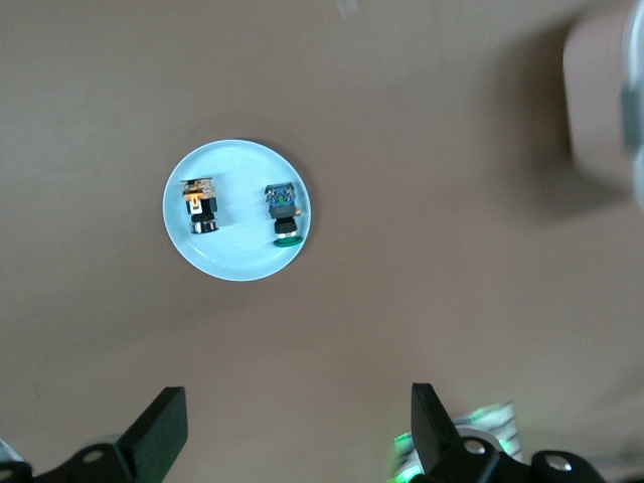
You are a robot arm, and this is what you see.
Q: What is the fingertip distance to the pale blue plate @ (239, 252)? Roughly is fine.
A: Approximately 382 millimeters
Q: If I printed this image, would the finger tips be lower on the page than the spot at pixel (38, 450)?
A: No
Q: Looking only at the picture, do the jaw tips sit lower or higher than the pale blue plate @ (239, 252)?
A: Lower
